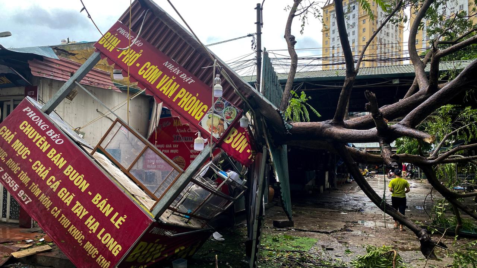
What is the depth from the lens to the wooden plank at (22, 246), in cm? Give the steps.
Opposite edges: (13, 245), (31, 245)
Actual span across the line of sight ~ 35.4 cm
Span in the image = 31 - 13 = 18 px
Focal length ~ 320 px
Depth = focal length * actual span / span in the image = 320 * 35.4 / 18 = 629.3 cm
